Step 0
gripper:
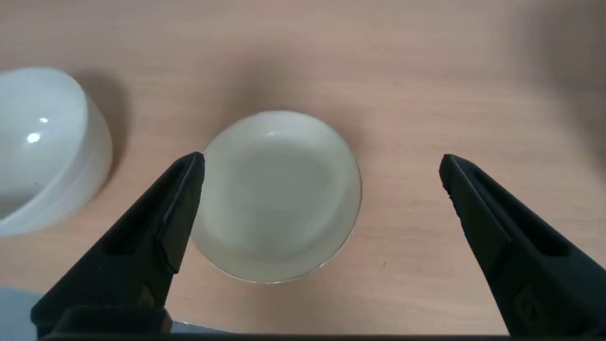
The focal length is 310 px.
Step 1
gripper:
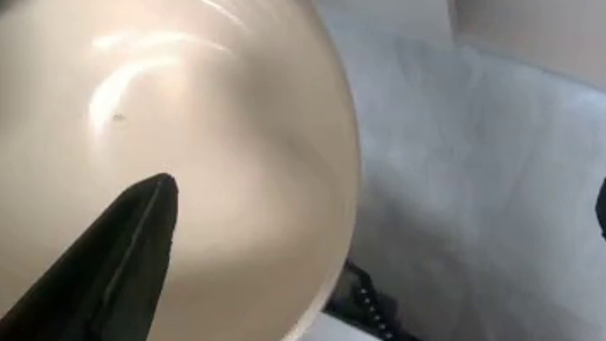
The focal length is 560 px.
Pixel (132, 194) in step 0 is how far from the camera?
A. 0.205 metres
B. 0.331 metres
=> B. 0.331 metres
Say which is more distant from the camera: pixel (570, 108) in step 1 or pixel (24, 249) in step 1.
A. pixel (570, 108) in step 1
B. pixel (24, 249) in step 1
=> A. pixel (570, 108) in step 1
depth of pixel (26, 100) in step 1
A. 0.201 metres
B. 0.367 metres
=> A. 0.201 metres
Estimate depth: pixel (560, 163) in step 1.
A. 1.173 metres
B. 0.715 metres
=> B. 0.715 metres
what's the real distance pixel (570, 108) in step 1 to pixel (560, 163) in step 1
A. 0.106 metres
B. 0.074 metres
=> B. 0.074 metres
